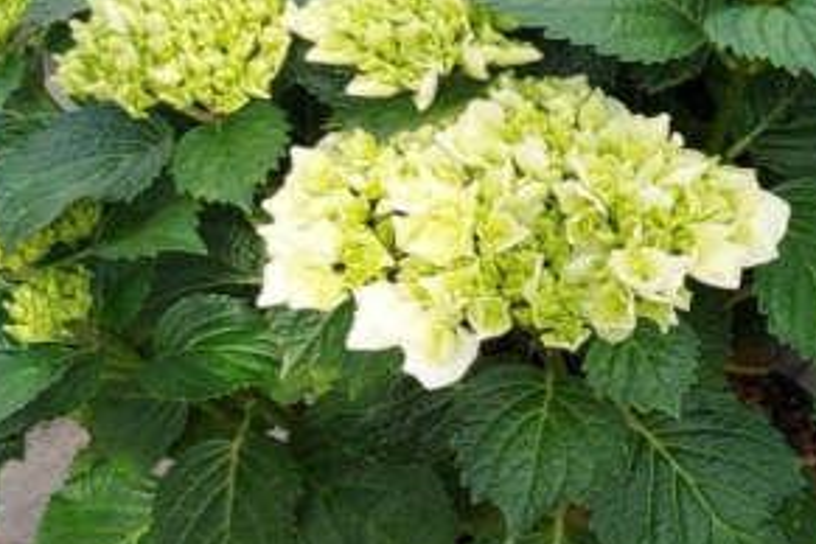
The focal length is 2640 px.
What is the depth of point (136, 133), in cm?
106.4
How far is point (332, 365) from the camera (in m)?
1.040
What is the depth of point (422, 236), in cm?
98.4
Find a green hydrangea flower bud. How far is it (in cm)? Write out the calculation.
Location: (405, 32)
Endpoints: (287, 21), (539, 54)
Size in pixels = √((539 - 287)² + (54 - 21)²) = 254 px
Physical size ≈ 9.9 cm
Distance from the camera = focal length · physical size / size in pixels = 2640 · 9.9 / 254 = 102.9 cm
